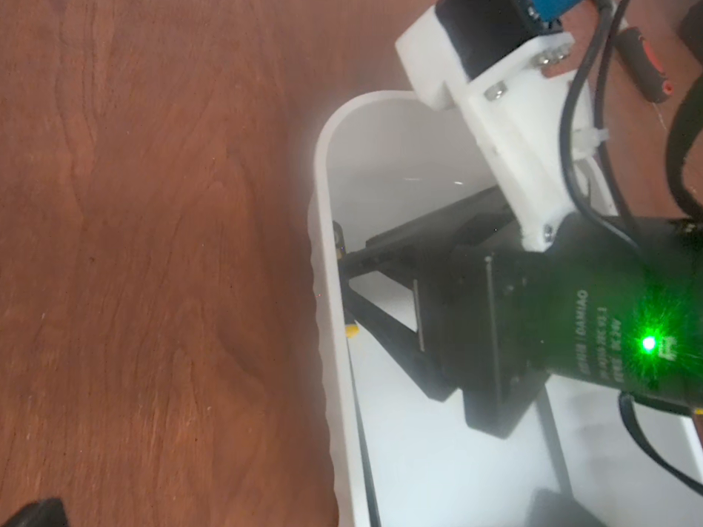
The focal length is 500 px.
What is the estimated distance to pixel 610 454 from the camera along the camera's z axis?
284 mm

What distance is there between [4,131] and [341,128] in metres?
0.191

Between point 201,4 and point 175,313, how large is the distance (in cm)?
20.9

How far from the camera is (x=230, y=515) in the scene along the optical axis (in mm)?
236

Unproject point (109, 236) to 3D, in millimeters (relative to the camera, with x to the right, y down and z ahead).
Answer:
(-133, -14, 260)

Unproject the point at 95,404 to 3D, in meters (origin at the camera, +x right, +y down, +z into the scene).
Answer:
(-0.124, 0.063, 0.233)

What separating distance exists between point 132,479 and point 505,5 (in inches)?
9.79

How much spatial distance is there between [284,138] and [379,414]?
0.543 feet

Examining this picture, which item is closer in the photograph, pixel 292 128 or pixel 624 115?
pixel 292 128

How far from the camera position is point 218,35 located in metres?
0.326

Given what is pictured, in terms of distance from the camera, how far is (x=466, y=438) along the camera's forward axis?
283 millimetres

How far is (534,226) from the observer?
7.69 inches

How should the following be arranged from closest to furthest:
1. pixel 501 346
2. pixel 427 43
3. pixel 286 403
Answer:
pixel 501 346 < pixel 427 43 < pixel 286 403

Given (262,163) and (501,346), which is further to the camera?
(262,163)

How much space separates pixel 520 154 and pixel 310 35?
0.215m

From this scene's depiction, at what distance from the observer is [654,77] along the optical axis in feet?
1.407

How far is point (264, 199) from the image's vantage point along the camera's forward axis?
0.294 metres

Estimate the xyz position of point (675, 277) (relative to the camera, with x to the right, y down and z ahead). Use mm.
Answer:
(98, 3, 162)

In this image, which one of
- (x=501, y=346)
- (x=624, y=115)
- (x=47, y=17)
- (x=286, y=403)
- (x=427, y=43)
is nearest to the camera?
(x=501, y=346)

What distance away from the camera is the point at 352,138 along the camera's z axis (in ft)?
0.861

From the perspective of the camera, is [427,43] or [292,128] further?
[292,128]

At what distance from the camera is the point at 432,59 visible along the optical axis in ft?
0.709

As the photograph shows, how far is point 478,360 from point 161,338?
155 mm
